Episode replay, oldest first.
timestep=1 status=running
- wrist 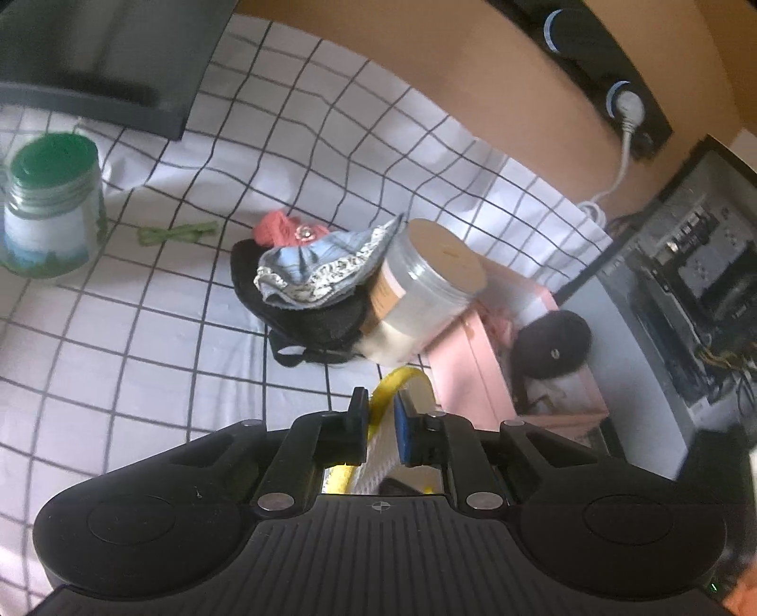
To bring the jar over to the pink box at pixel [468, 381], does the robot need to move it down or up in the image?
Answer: down
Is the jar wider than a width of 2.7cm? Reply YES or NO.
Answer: YES
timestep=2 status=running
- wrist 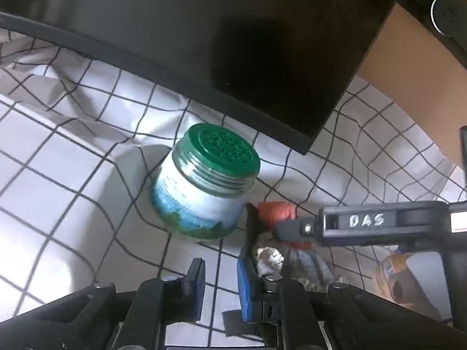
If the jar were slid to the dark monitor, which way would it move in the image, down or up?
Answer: up
